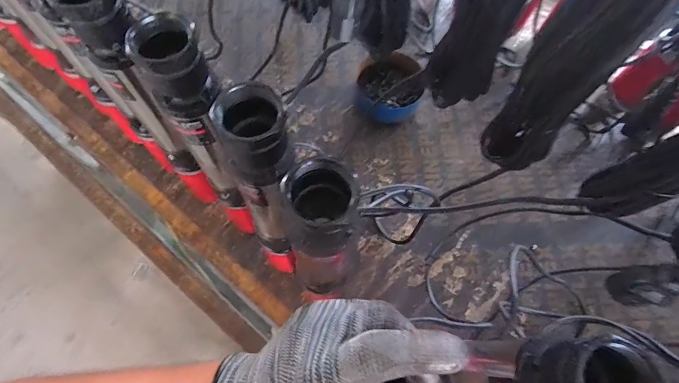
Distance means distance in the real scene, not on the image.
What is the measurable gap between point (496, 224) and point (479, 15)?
50.6cm

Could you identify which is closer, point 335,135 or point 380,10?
point 380,10

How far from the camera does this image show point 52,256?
4.686 feet

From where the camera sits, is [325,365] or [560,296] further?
[560,296]

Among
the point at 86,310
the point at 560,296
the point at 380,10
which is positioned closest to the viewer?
the point at 380,10

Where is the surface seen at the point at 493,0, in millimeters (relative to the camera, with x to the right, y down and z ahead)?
(117, -144, 289)

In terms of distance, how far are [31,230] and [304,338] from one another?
1.709 m

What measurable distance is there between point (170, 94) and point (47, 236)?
58.39 inches

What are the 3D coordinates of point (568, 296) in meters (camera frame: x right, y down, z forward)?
(0.413, 0.190, 0.689)

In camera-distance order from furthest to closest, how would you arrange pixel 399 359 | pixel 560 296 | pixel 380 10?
pixel 560 296 → pixel 380 10 → pixel 399 359

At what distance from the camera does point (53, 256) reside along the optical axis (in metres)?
1.426

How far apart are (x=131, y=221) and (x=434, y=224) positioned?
1.858 feet

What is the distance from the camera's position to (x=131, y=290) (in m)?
1.404

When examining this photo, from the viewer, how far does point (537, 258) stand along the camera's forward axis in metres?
0.725

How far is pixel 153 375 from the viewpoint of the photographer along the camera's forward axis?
0.278m

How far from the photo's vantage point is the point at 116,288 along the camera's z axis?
55.15 inches

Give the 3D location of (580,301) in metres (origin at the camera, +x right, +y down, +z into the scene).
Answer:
(0.432, 0.198, 0.687)

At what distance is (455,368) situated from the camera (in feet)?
0.627

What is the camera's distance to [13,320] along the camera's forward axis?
132.2 centimetres

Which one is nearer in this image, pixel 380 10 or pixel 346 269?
pixel 380 10

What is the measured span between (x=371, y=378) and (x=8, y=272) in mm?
1736

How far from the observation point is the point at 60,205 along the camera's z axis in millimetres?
1493
